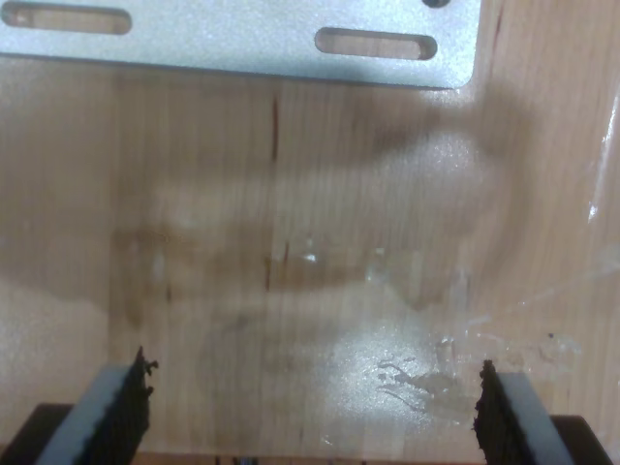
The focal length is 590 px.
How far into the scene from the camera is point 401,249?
0.170 meters

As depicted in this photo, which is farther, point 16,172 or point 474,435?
point 474,435

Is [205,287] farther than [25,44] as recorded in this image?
Yes

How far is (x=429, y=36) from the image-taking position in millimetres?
152

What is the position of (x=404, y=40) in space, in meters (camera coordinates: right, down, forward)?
(0.023, -0.050, 0.155)

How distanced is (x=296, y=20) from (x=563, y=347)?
12.2 cm

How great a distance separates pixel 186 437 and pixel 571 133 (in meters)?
0.142

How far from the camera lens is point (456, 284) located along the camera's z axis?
17.3cm

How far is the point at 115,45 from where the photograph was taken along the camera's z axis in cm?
15.0

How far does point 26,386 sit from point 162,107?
90mm

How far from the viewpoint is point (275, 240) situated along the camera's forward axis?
6.58 inches

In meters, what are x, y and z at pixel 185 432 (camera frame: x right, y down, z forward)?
(-0.039, 0.060, 0.177)

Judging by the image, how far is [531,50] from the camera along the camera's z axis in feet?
0.527

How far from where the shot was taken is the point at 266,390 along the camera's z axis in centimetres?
17.6

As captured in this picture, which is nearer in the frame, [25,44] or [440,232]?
[25,44]

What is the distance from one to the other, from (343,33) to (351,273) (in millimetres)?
66

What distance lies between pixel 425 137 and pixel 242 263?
0.062 meters

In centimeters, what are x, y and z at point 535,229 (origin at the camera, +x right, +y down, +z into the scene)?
(6.3, 0.0, 17.1)

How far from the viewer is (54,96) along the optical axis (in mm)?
156

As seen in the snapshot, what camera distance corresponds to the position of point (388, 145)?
0.537ft

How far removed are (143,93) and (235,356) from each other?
78 millimetres
